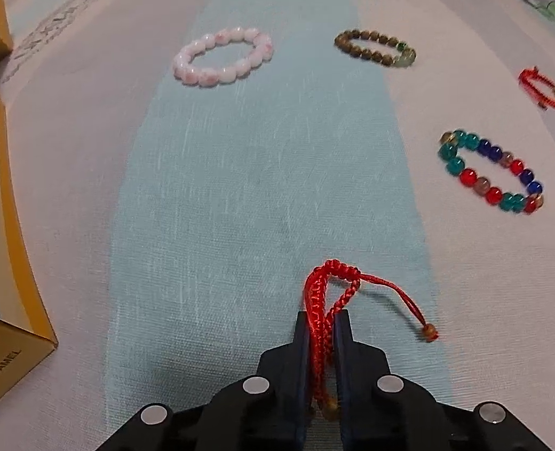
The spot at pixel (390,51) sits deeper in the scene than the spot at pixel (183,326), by 0.102 m.
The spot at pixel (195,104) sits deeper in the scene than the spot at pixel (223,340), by 0.063 m.
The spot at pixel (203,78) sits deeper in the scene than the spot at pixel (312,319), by 0.073 m.
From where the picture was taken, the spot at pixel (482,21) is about 0.319 m away.
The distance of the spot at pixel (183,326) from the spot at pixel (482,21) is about 0.489 m.
